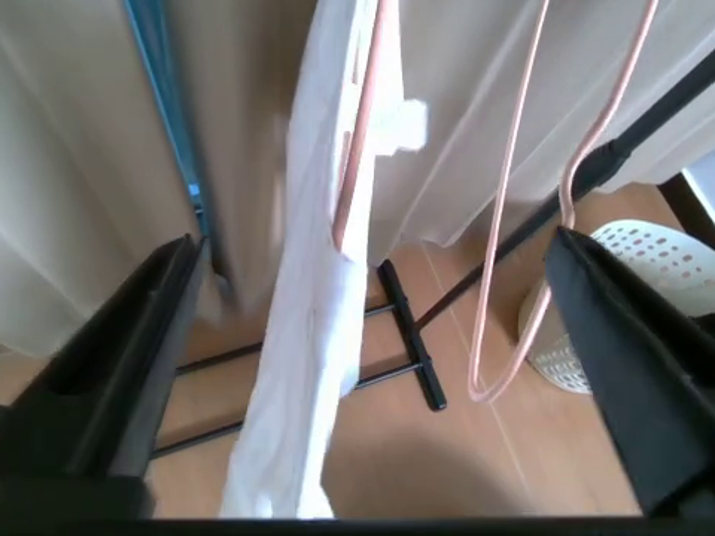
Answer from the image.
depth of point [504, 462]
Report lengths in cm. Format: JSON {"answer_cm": 122.4}
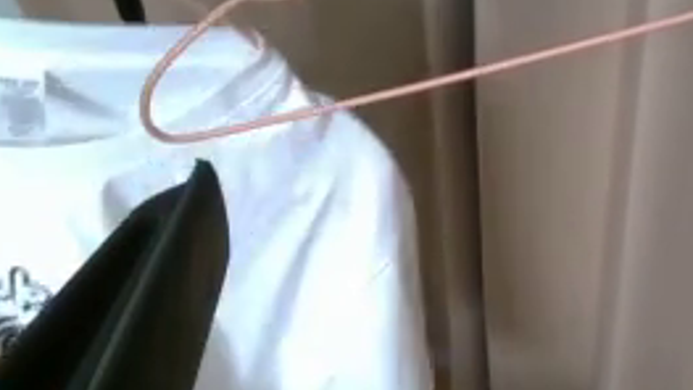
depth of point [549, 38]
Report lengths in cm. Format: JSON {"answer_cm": 72.9}
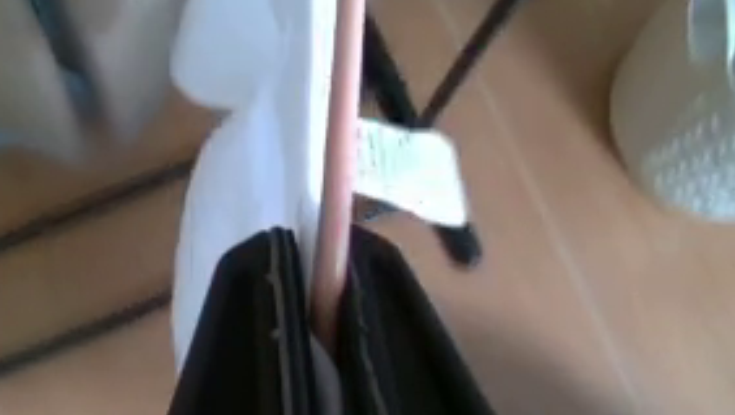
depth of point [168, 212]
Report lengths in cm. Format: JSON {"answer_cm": 122.4}
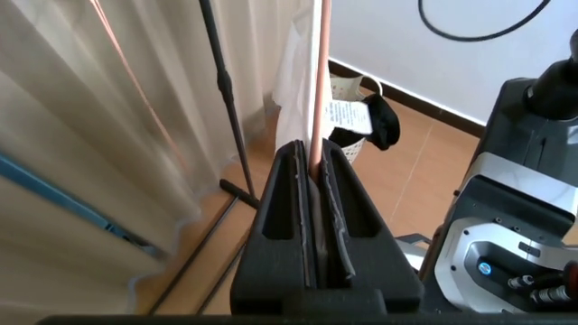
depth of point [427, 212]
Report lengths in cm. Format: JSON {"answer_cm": 142.7}
